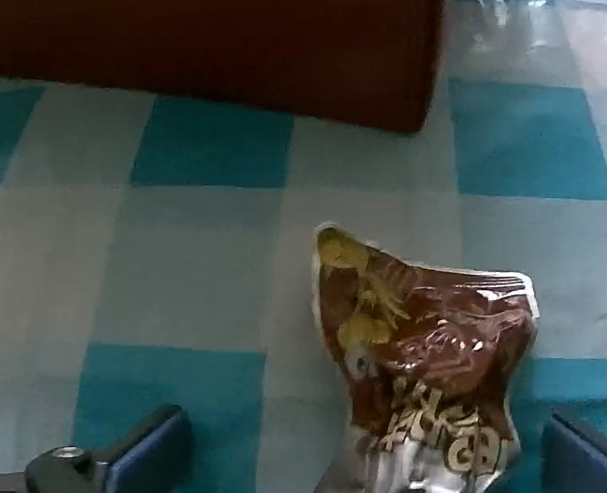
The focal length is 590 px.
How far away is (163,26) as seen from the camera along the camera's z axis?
0.194 meters

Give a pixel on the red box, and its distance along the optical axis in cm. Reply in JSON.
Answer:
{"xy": [179, 6], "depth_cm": 18.5}

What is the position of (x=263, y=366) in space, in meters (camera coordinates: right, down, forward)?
(-0.011, 0.033, 0.164)

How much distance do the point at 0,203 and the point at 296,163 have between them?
11.1cm

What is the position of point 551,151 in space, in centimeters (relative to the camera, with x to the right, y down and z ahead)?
(8.6, -3.4, 19.7)

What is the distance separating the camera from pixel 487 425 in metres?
0.119

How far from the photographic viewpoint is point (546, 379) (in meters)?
0.155

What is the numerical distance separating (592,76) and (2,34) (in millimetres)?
243

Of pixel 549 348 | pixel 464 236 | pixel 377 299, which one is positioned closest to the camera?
pixel 377 299

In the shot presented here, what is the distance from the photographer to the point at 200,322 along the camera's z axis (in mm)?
173

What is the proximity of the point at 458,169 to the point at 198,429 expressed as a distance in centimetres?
11.7

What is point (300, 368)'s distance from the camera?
0.163 meters

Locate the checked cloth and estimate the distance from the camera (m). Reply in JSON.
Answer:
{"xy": [534, 159], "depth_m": 0.195}

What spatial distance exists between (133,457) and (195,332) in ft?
0.224

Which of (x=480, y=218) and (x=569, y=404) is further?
(x=480, y=218)

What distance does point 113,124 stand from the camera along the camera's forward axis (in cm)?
21.9

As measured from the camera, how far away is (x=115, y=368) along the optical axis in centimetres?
16.7

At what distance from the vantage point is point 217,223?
0.190 m

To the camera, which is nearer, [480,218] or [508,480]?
[508,480]

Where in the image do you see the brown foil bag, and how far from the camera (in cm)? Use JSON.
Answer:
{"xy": [421, 368], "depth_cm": 12.7}
